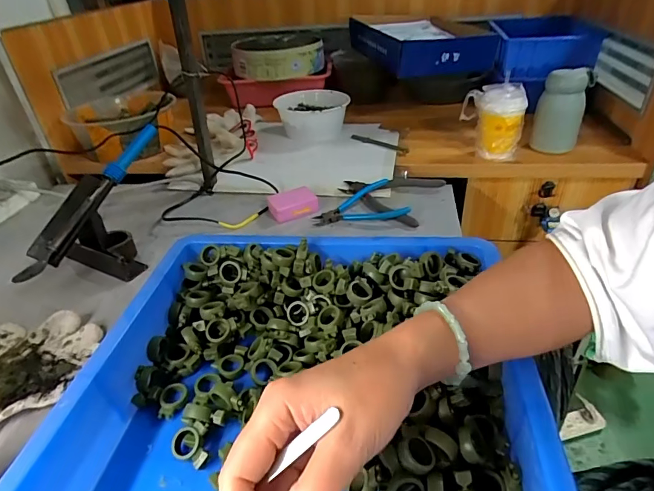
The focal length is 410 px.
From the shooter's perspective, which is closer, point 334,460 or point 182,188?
point 334,460

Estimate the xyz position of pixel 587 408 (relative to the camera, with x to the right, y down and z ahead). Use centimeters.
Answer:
(70.2, 44.0, 112.0)

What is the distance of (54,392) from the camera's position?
0.417 m

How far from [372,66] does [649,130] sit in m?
0.583

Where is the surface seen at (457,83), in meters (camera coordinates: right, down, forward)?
(0.323, -0.399, 1.025)

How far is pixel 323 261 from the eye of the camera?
481 millimetres

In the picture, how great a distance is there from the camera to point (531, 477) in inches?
10.98

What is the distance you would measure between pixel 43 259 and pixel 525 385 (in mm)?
562

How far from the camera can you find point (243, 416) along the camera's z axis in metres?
0.371

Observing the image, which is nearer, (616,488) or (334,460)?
(334,460)

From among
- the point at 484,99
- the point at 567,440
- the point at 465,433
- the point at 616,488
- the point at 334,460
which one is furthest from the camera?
the point at 567,440

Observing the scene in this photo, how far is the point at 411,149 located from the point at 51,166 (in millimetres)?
816

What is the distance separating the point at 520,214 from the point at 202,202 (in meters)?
0.625

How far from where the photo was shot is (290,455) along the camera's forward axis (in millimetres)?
222

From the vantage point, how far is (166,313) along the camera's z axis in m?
0.459

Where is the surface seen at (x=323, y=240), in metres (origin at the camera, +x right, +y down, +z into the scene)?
(-0.004, -0.006, 0.487)

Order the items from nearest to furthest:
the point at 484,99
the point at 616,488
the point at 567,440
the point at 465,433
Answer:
1. the point at 465,433
2. the point at 616,488
3. the point at 484,99
4. the point at 567,440

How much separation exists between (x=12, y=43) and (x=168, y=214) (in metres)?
0.512

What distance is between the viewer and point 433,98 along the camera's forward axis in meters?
1.090

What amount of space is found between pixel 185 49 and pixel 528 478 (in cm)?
74.3

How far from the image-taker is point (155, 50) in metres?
1.345

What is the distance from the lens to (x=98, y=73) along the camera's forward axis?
1167 millimetres

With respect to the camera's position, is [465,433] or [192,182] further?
[192,182]
